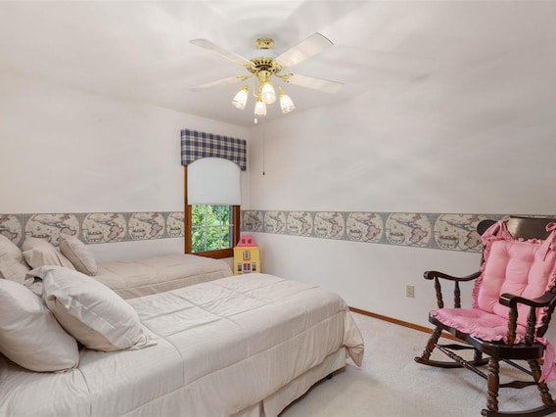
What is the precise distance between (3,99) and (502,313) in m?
4.56

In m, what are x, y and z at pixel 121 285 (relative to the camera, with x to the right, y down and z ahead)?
(-1.35, 0.67, 2.52)

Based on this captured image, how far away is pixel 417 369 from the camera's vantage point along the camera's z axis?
7.56 feet

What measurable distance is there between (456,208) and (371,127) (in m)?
1.22

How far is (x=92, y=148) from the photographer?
10.5ft

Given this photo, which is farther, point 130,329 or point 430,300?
point 430,300

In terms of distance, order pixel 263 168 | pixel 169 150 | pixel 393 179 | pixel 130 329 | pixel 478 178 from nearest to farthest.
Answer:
pixel 130 329 → pixel 478 178 → pixel 393 179 → pixel 169 150 → pixel 263 168

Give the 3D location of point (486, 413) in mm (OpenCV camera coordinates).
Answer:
(1209, 1196, 1780)

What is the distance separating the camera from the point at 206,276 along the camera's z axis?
316cm

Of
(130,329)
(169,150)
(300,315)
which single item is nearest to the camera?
(130,329)

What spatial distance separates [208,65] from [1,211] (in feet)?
7.68

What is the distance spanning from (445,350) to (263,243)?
110 inches

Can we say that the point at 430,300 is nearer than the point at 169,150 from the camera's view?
Yes

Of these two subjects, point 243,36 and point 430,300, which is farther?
point 430,300

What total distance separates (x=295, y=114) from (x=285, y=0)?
7.52 feet

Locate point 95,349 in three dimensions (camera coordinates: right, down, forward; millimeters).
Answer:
(-814, 629, 1292)

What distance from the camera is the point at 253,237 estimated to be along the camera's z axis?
4.70 m

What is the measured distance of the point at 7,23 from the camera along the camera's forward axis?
1962mm

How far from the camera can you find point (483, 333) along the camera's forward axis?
1.87 meters

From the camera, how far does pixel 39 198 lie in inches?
113

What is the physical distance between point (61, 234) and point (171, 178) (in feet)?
4.63

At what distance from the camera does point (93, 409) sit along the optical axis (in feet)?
3.39

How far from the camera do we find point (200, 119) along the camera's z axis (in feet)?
13.5
